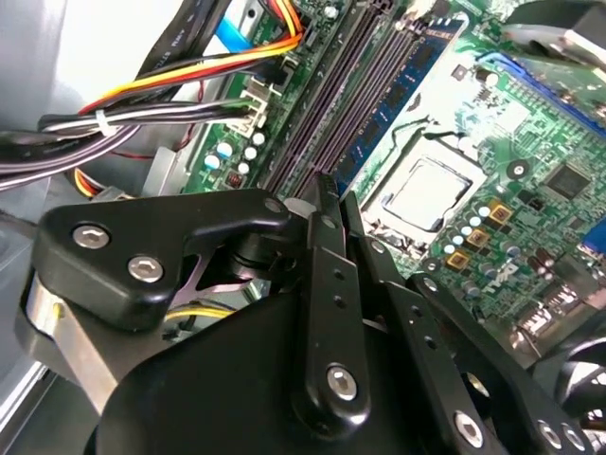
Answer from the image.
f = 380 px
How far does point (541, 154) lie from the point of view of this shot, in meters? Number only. 0.199
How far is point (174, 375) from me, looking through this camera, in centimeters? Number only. 6.1
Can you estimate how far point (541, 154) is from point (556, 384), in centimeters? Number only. 12.2
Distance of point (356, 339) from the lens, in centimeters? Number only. 7.7
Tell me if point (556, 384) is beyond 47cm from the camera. no
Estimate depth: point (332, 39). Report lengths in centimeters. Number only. 16.5
